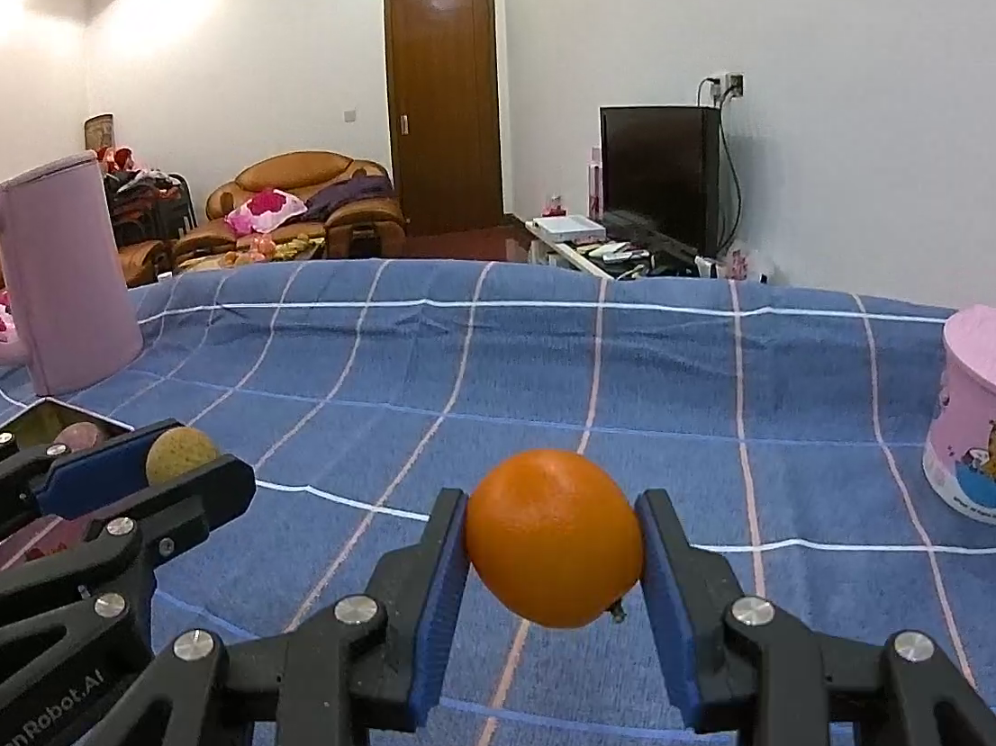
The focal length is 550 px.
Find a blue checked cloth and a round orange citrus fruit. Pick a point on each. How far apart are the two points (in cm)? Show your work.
Blue checked cloth: pixel (369, 386), depth ~ 36.6 cm
Round orange citrus fruit: pixel (554, 536), depth ~ 10.1 cm
Offset across the image ~ 12.4 cm
Depth offset = 36.6 - 10.1 = 26.5 cm
Straight-line distance = sqrt(offset across the image**2 + depth offset**2) = sqrt(12.4**2 + 26.5**2) = 29.3 cm
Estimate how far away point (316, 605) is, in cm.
19.8
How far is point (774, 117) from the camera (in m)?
1.32
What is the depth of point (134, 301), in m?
0.51
